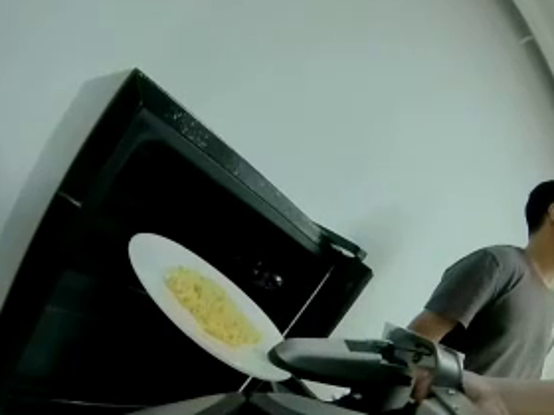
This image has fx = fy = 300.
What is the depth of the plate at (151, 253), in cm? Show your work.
Physical size ≈ 15.0 cm
Edge pixels: (136, 235), (282, 380)
Size in the image = √((282 - 136)² + (380 - 235)²) = 206 px
Distance from the camera = focal length · physical size / size in the image = 300 · 15.0 / 206 = 21.8 cm
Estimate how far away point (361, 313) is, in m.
1.250
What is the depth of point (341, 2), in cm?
89.9
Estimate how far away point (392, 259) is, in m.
1.217
